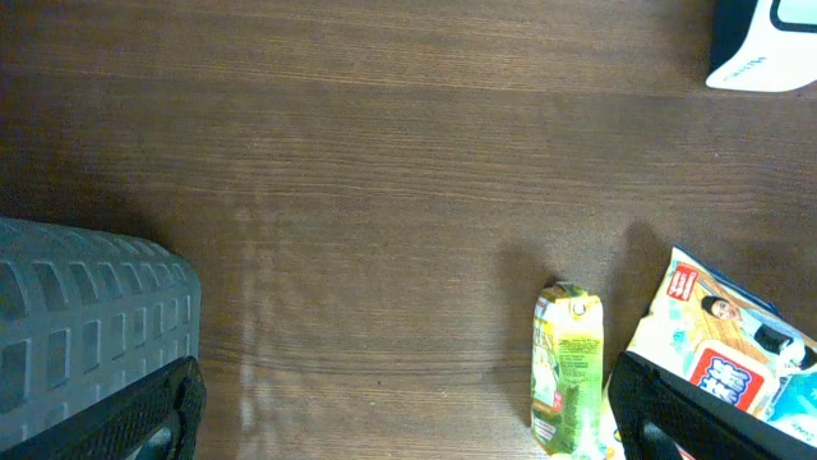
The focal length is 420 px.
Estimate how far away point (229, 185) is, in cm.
38.8
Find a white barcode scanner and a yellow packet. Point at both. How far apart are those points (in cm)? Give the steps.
White barcode scanner: pixel (764, 42), depth ≈ 33.3 cm
Yellow packet: pixel (568, 326), depth ≈ 33.3 cm
Offset across the image ≈ 27.9 cm
Depth offset = 33.3 − 33.3 = 0.0 cm
Straight-line distance = √(offset across the image² + depth offset²) = √(27.9² + 0.0²) = 27.9 cm
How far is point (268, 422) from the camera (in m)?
0.382
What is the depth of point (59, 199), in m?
0.387
